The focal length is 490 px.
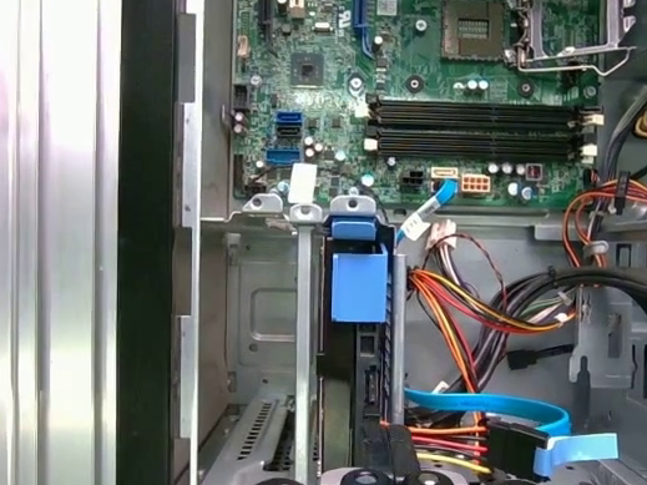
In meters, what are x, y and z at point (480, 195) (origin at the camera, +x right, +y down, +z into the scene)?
(0.104, -0.031, 0.323)

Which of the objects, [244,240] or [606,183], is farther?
[244,240]

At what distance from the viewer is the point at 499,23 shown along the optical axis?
1.058 feet

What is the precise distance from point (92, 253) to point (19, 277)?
0.177ft

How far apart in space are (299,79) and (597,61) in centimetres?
19.3

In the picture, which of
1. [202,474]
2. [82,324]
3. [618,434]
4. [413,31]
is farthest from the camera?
[82,324]

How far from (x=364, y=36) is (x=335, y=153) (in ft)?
0.25

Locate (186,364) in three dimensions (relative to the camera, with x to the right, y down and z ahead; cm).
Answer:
(-4.9, 4.4, 17.9)

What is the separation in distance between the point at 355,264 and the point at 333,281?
1.0 cm

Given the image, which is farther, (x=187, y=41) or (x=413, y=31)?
(x=413, y=31)

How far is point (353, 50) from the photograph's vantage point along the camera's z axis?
1.074ft

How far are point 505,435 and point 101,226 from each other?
11.99 inches

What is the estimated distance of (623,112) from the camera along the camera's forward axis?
1.079 feet

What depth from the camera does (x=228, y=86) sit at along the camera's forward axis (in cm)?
32.3

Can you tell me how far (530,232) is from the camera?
1.089ft

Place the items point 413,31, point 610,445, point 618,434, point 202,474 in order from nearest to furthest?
point 610,445, point 202,474, point 618,434, point 413,31

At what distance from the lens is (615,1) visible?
11.79 inches

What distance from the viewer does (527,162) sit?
12.57 inches

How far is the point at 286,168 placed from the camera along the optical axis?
1.069ft

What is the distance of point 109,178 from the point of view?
0.35 metres

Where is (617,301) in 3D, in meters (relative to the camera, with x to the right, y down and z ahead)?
(0.173, 0.034, 0.278)

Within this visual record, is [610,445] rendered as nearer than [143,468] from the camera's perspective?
Yes

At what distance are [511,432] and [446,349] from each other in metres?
0.20
